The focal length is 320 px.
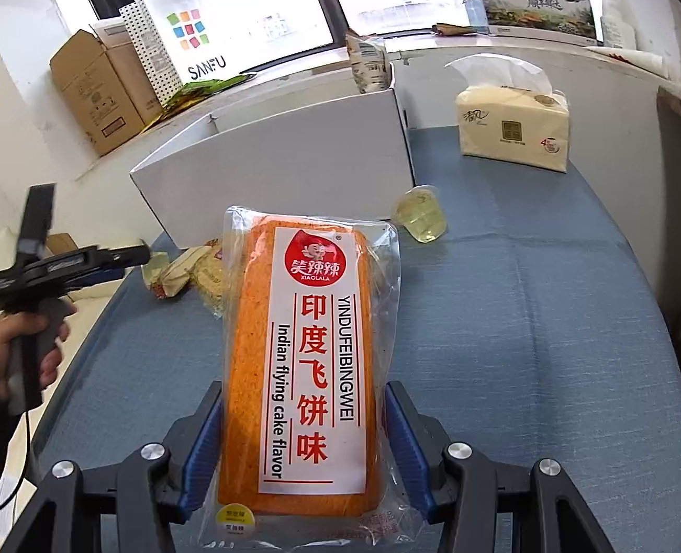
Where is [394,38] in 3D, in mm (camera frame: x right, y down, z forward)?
(179, -699, 746)

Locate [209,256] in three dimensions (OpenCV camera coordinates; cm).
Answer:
(-12.7, -2.2, 29.6)

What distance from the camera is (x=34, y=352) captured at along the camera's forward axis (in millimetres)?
177

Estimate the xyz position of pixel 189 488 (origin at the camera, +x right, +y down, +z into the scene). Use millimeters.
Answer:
(-36, 51, 59)

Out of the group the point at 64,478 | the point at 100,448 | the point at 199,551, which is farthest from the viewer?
the point at 100,448

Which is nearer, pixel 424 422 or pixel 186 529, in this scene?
pixel 424 422

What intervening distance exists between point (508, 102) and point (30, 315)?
1.660 feet

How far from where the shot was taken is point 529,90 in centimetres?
27.3

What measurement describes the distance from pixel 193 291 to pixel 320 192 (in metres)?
0.155

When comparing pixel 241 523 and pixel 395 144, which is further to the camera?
pixel 395 144

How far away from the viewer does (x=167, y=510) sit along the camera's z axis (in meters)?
0.052

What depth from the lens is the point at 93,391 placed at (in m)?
0.229

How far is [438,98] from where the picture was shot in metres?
0.427

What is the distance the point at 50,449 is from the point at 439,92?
0.673m

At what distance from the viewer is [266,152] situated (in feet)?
0.861

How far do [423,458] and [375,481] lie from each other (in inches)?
1.31

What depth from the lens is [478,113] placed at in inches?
12.12

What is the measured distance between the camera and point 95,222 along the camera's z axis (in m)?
0.781

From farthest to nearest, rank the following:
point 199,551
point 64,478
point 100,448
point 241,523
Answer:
point 100,448, point 199,551, point 241,523, point 64,478

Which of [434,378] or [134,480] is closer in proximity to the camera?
[134,480]

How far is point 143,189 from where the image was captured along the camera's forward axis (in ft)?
0.993

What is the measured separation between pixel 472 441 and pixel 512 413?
28 millimetres

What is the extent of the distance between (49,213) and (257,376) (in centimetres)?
26.4
